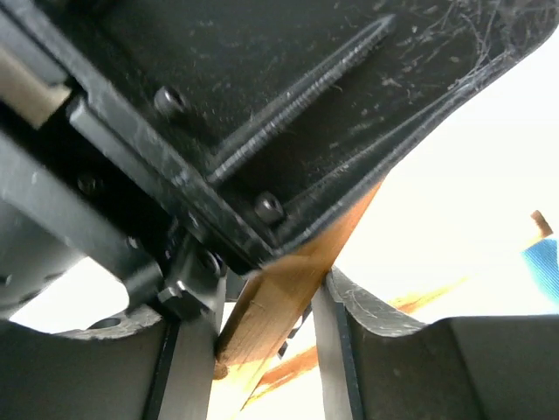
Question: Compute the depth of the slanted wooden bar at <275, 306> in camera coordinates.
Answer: 4.4 in from the camera.

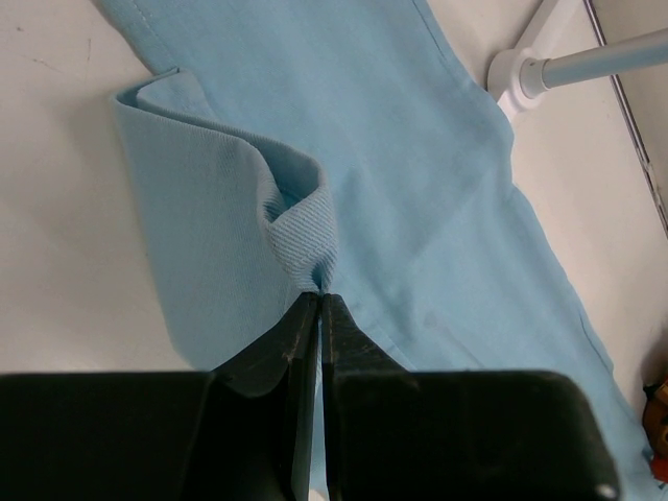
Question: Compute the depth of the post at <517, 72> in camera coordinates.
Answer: 14.4 in from the camera.

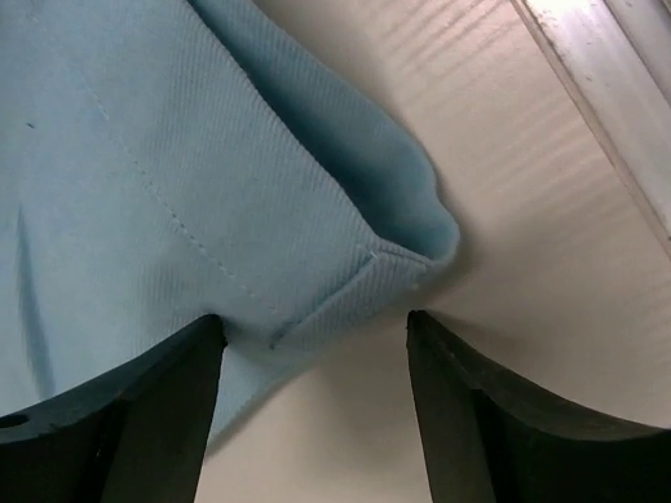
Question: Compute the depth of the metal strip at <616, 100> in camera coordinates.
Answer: 4.7 in from the camera.

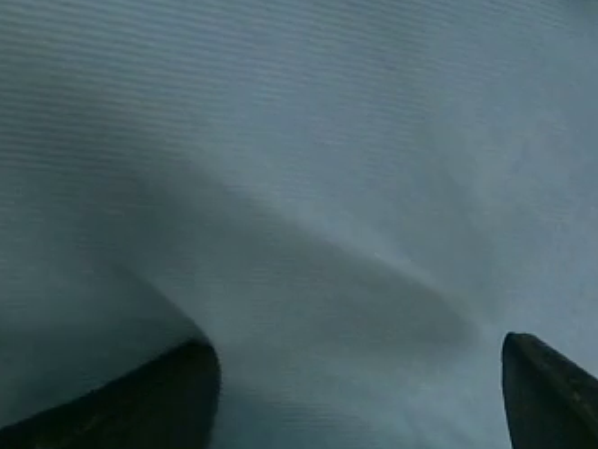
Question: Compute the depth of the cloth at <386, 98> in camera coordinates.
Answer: 5.4 in from the camera.

